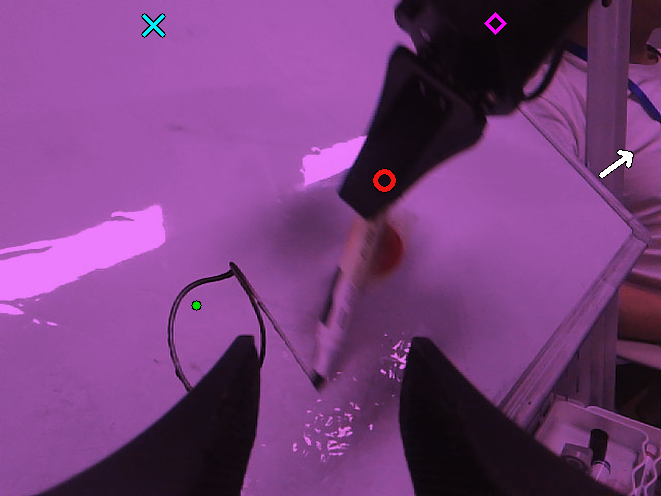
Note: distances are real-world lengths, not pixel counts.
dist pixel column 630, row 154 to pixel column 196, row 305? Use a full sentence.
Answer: The actual distance between pixel column 630, row 154 and pixel column 196, row 305 is close to 0.611 m.
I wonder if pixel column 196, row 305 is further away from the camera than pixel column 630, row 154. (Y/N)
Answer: N.
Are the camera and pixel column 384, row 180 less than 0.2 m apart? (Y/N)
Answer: N.
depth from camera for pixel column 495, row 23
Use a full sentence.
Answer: Measured from the camera, pixel column 495, row 23 is 0.193 m away.
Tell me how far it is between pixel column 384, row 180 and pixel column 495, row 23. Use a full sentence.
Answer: The vector from pixel column 384, row 180 to pixel column 495, row 23 has a length of 0.084 m.
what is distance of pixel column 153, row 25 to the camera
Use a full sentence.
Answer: As far as I can tell, pixel column 153, row 25 is 0.342 m from the camera.
